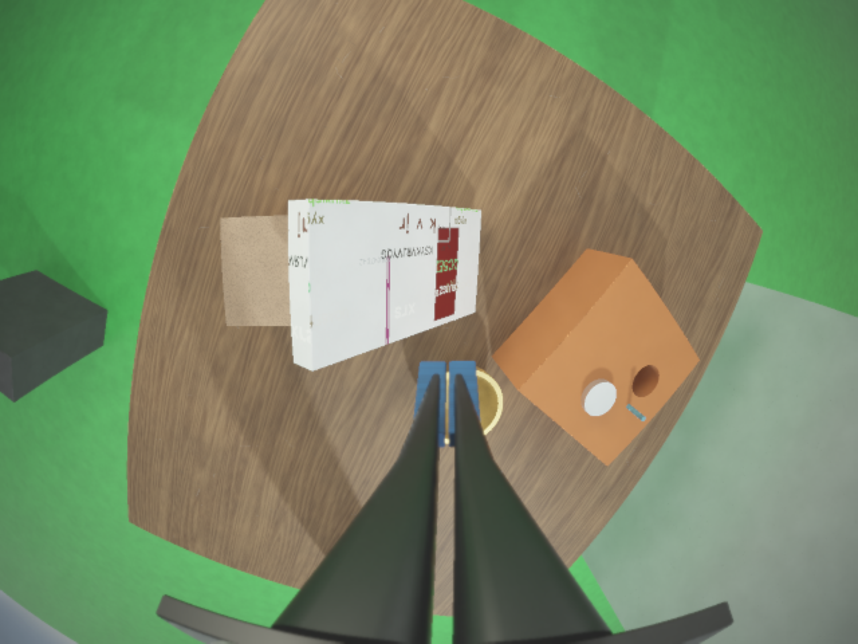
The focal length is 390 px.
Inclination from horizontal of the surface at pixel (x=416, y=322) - 47°
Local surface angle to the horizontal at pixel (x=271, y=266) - 0°
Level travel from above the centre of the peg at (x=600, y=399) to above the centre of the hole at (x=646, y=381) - 5.8 cm
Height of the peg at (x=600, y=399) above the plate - 0.8 cm
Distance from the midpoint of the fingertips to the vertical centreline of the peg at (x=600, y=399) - 19.1 cm
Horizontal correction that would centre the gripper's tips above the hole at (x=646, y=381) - 23.9 cm
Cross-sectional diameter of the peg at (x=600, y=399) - 3.4 cm
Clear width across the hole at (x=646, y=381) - 3.4 cm
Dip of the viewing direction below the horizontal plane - 72°
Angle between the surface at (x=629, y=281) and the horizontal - 0°
